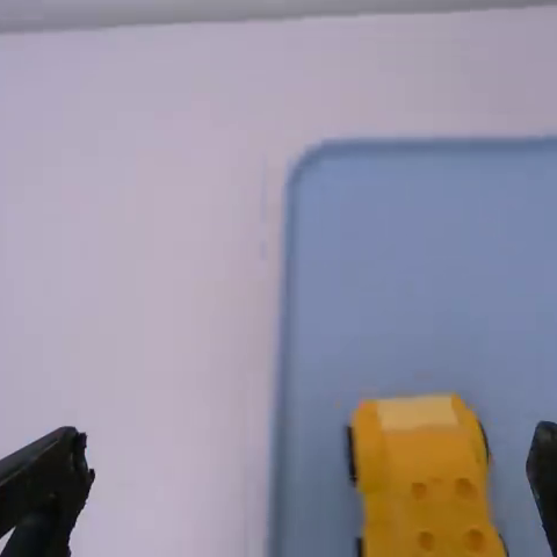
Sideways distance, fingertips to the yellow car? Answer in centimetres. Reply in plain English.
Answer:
Best guess: 4.4 cm to the right.
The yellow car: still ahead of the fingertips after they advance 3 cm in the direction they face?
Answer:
yes
